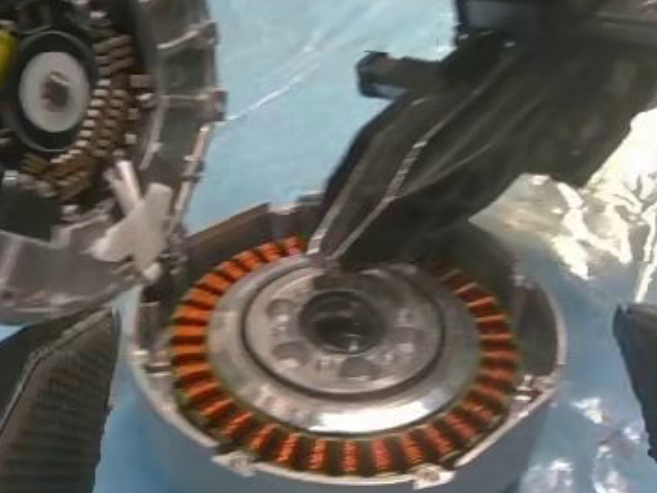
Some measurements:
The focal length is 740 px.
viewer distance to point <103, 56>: 15.3 centimetres
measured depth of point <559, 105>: 17.2 centimetres
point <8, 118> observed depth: 13.6 centimetres
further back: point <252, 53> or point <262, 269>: point <252, 53>
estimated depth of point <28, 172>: 14.2 centimetres
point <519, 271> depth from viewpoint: 17.4 centimetres
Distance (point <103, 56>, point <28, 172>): 3.0 centimetres
